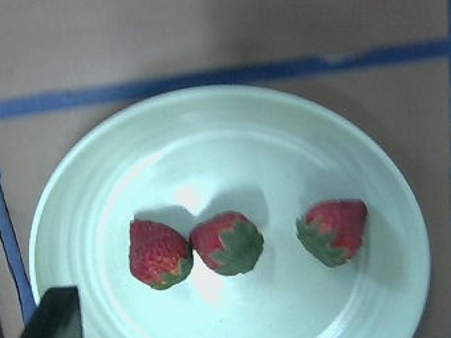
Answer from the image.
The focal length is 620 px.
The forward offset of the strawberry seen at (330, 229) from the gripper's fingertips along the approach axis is 12.9 cm.
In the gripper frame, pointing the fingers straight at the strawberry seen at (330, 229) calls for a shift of 3.7 cm right and 2.2 cm down.
